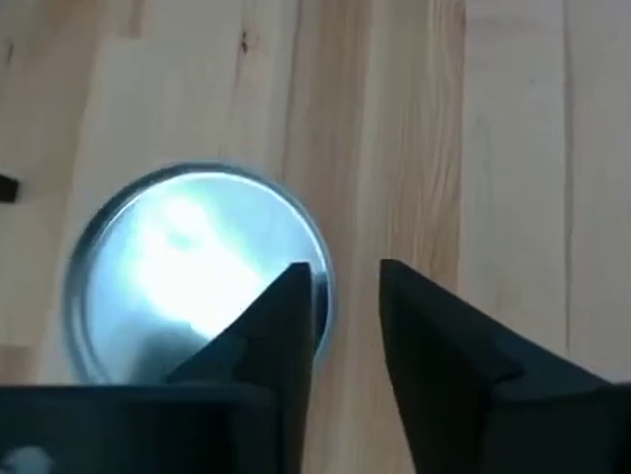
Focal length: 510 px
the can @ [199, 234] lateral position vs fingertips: 53 mm left
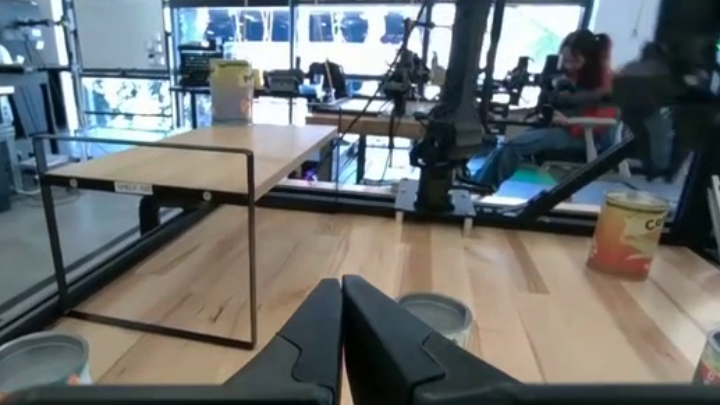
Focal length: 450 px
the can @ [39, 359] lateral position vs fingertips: 193 mm left
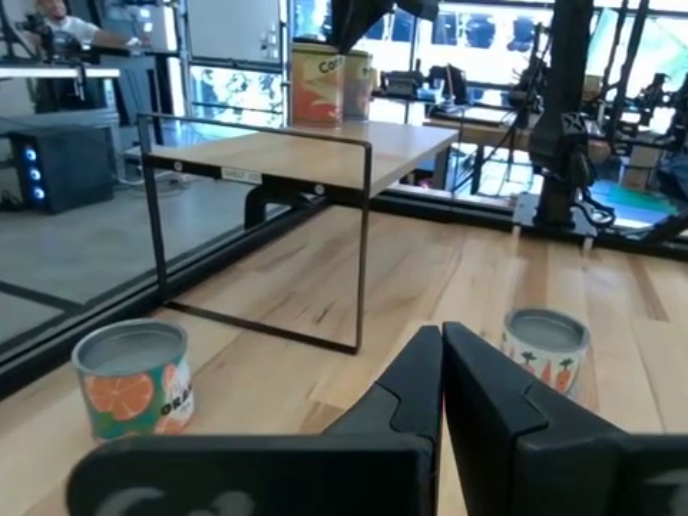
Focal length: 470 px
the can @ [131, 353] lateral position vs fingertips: 189 mm left
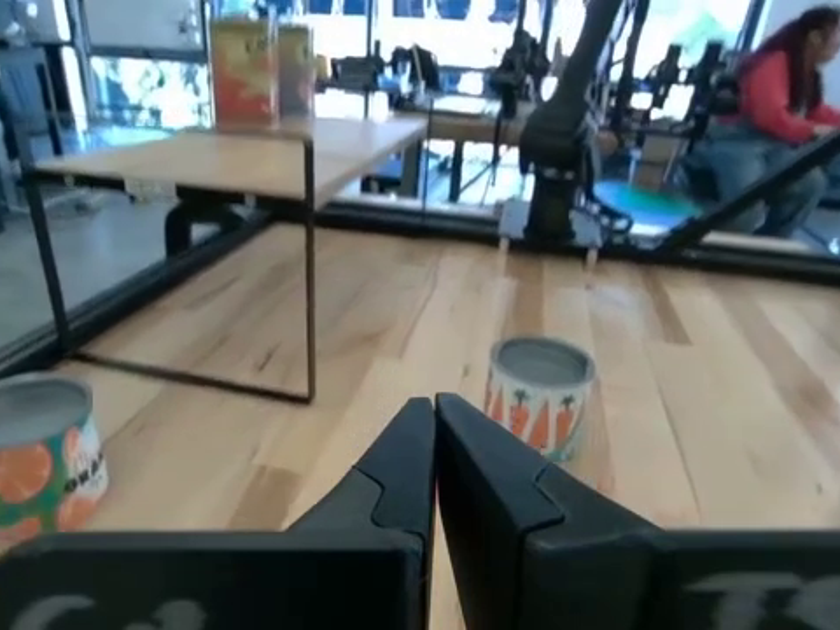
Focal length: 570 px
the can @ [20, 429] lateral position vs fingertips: 198 mm left
